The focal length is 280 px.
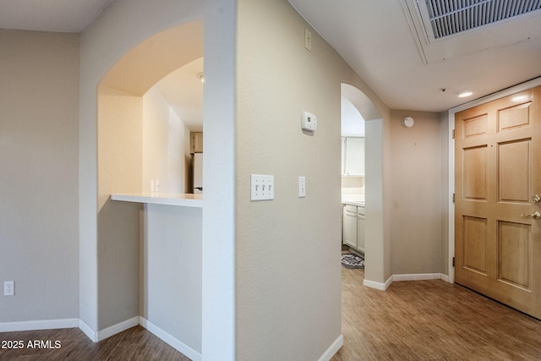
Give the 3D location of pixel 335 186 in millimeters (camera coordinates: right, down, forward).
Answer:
(445, 41, 1896)

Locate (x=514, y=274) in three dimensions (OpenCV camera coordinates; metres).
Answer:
(2.24, 0.86, 2.54)

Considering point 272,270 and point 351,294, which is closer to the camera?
point 272,270

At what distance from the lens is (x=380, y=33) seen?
5.41 ft

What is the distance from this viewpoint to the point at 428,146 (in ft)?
10.9

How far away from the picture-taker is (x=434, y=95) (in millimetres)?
2717

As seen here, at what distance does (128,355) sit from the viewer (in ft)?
5.92

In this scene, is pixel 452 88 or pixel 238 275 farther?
pixel 452 88

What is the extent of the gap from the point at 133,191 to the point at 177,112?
2.10 m

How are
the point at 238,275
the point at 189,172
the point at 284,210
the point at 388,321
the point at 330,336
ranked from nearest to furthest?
the point at 238,275 → the point at 284,210 → the point at 330,336 → the point at 388,321 → the point at 189,172

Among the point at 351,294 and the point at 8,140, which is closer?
the point at 8,140

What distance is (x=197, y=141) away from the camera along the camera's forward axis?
536cm

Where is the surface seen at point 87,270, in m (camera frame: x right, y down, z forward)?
(-1.36, 0.67, 2.05)

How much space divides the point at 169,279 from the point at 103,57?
63.0 inches

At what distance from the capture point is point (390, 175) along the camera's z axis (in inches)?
127

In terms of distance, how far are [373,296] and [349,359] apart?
1.15 metres

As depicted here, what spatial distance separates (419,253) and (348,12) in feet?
9.56

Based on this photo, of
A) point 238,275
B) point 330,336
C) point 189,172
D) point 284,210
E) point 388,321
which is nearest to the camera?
point 238,275

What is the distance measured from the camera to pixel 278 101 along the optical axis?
4.37 feet

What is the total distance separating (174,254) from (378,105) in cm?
232

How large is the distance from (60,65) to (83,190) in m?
0.99

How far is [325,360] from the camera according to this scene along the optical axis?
1748mm

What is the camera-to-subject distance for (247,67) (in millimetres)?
1147
